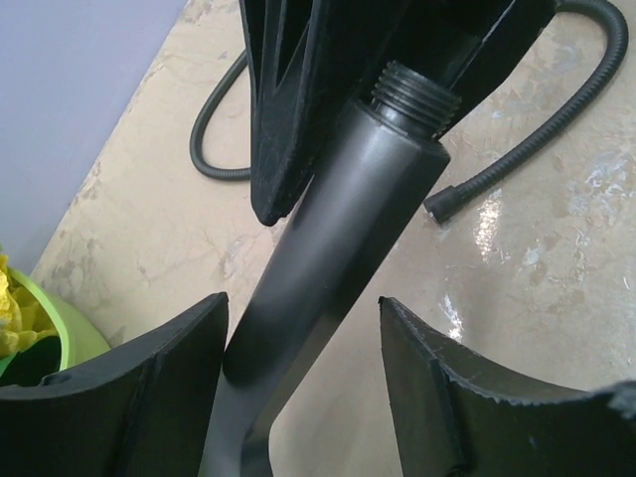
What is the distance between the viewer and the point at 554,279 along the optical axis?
26.4 cm

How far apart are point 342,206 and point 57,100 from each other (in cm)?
63.2

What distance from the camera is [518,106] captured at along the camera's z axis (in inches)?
12.90

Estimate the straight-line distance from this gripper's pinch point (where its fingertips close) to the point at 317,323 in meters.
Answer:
0.03

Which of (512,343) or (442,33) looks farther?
(512,343)

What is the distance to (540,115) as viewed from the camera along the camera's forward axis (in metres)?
0.32

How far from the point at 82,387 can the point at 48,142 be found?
630 millimetres

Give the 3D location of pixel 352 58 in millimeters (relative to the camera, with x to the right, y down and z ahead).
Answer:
(6, -40, 84)

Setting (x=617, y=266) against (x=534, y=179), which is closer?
(x=617, y=266)

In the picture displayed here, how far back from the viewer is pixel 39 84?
20.99 inches

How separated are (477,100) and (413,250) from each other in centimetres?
21.2

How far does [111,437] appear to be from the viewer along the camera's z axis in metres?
0.06

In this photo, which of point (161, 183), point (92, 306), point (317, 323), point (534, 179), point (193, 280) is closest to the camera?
point (317, 323)

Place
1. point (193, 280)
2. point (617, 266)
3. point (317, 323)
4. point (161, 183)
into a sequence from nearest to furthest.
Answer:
point (317, 323)
point (617, 266)
point (193, 280)
point (161, 183)

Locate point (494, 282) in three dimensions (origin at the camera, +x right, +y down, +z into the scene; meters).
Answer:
(0.123, 0.030, 0.280)

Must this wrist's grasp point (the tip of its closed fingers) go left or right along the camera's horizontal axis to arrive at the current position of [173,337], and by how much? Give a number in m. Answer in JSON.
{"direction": "left", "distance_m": 0.031}

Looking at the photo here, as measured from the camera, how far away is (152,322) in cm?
41.4

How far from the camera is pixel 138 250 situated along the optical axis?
18.61 inches

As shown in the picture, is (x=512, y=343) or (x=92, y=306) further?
(x=92, y=306)

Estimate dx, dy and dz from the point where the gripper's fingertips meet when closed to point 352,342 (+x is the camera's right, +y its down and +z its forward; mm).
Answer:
(30, 56, 161)

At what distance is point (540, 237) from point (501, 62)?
208 millimetres

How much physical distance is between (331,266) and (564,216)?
243 mm

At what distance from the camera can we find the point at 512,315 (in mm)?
266

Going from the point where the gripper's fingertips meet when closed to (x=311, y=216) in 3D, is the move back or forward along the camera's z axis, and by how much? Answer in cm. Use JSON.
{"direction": "back", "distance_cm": 4.3}

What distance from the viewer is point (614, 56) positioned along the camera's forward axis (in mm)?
298

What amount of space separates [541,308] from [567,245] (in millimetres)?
49

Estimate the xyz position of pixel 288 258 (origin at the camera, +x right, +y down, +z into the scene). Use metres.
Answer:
(-0.010, 0.005, 0.112)
